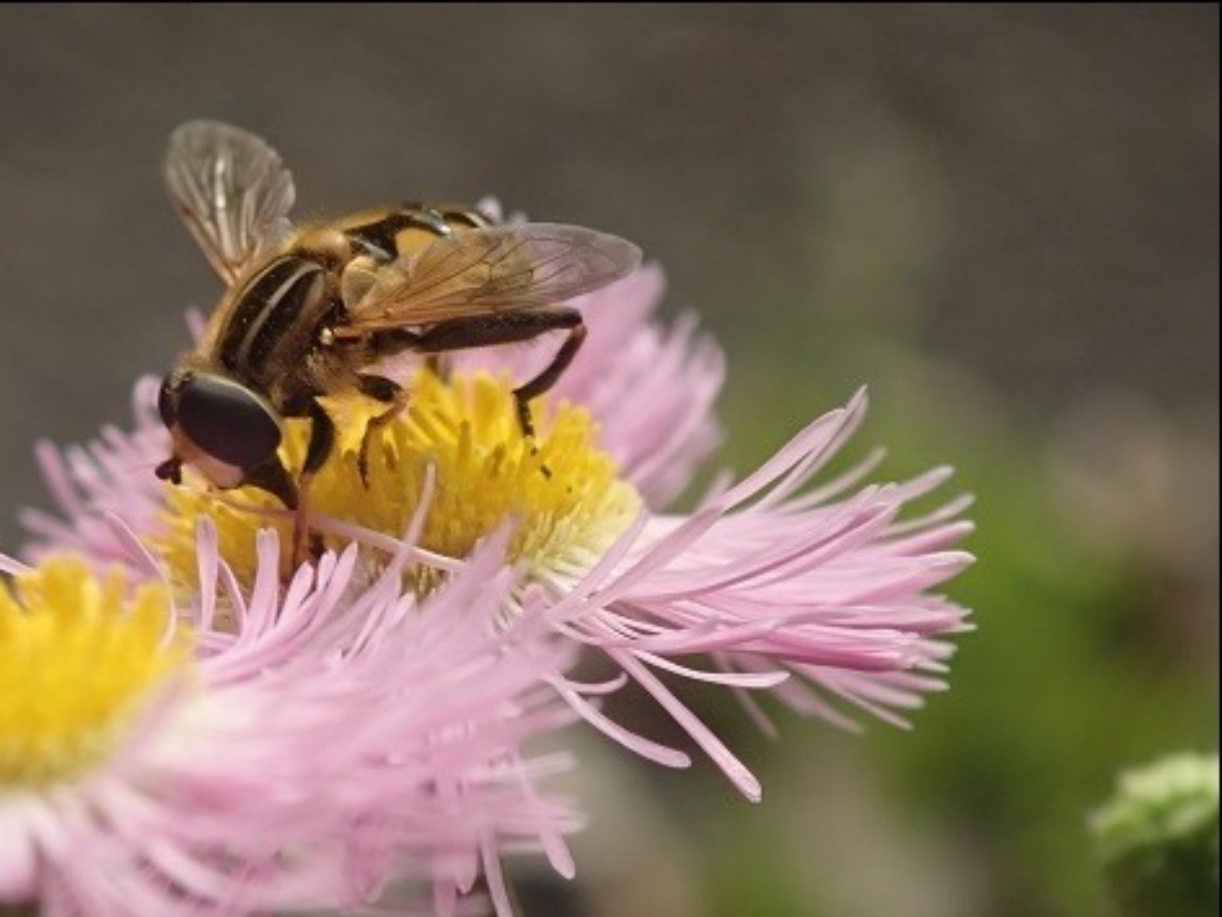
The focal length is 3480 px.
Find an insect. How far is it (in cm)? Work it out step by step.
Location: (343, 309)
Edges: (166, 376), (638, 252)
Apparent span = √((638 − 166)² + (376 − 252)²) = 488 px
Physical span ≈ 1.2 cm
Depth = focal length × physical span ÷ apparent span = 3480 × 1.2 ÷ 488 = 8.6 cm
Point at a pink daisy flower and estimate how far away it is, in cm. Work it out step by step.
Location: (601, 532)
Edges: (50, 446), (959, 610)
Apparent span = √((959 − 50)² + (610 − 446)²) = 924 px
Physical span ≈ 2.3 cm
Depth = focal length × physical span ÷ apparent span = 3480 × 2.3 ÷ 924 = 8.7 cm
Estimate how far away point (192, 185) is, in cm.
9.8
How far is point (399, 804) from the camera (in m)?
0.06
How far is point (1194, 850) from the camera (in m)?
0.09
